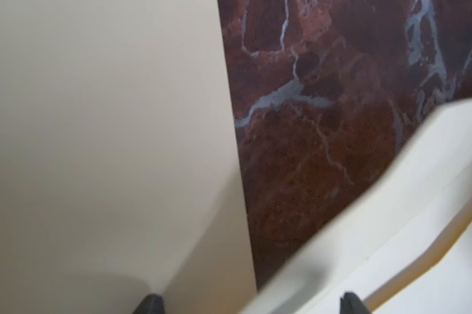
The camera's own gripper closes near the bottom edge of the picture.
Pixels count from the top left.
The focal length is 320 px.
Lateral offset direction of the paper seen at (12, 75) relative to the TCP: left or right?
left
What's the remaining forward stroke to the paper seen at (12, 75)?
~0.8 inches
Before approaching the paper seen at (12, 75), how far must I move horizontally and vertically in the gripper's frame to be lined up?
left: 2.6 inches, up: 2.4 inches
